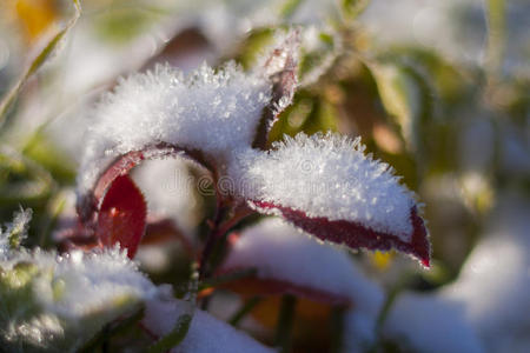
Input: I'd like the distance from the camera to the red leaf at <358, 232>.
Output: 12.9 cm
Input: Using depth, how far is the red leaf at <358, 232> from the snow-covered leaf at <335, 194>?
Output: 0.7 cm
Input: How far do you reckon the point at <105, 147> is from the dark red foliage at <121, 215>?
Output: 1.2 cm
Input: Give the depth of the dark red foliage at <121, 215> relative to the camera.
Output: 14.7 cm
